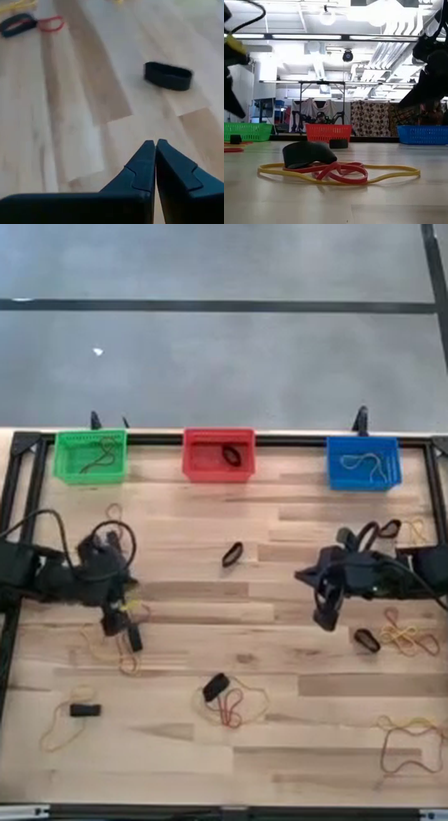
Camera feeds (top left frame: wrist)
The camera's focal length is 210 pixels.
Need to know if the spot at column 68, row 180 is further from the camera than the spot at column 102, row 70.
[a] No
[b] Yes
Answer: a
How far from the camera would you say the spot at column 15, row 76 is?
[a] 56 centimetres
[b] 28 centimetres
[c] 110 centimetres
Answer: b
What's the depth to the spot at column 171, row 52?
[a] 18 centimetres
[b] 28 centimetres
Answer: b
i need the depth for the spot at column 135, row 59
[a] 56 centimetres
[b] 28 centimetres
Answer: b
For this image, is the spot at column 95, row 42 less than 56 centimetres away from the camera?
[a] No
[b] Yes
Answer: b
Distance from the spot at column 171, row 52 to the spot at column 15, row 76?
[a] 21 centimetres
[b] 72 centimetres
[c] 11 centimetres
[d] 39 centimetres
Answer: a
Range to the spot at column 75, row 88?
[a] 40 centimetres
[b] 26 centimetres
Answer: b
